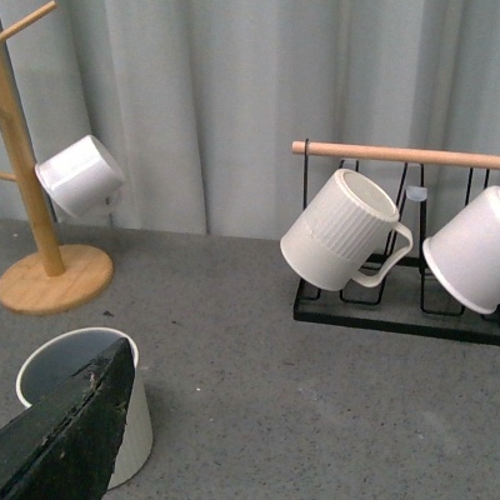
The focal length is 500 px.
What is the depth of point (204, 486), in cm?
37.5
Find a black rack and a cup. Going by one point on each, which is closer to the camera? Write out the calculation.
Black rack: at (418, 308), depth ≈ 55.5 cm
Cup: at (351, 215), depth ≈ 44.9 cm
Depths: 44.9 < 55.5
Closer to the camera: cup
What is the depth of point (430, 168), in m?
0.529
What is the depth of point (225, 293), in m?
0.585
